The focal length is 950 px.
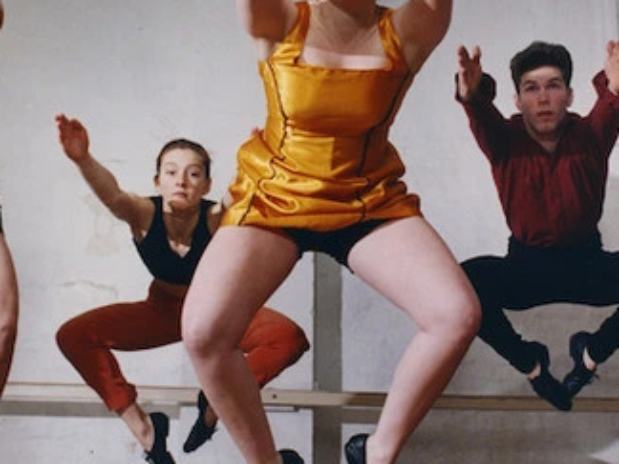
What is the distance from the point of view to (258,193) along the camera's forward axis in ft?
7.25

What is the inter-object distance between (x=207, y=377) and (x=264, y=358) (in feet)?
1.15

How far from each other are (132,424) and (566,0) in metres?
1.74

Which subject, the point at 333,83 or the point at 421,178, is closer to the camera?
the point at 333,83

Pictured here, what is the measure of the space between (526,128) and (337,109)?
29.2 inches

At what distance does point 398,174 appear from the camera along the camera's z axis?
228cm

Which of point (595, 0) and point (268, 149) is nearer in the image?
point (268, 149)

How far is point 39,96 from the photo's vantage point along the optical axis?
265 centimetres

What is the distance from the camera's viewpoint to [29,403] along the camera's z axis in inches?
104

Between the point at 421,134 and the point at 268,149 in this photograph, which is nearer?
the point at 268,149

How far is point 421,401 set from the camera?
7.14 ft

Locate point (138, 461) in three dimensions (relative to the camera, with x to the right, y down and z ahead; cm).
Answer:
(-47, 63, 265)

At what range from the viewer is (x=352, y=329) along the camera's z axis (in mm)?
2769

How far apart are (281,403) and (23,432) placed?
727 millimetres

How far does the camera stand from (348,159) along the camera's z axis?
7.20 ft

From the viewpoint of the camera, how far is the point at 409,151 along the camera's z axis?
2.74 meters

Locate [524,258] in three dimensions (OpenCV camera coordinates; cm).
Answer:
(60, 7, 263)

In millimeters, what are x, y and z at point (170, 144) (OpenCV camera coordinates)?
(-379, -242, 2607)

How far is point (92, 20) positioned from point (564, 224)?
4.81 feet

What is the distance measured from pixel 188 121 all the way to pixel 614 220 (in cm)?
126

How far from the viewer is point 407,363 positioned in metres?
2.16
